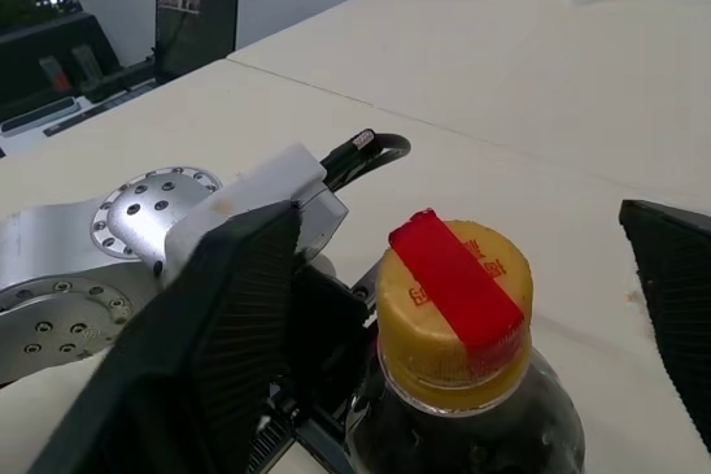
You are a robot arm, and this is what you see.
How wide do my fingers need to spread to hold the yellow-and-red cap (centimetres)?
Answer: 2.6 centimeters.
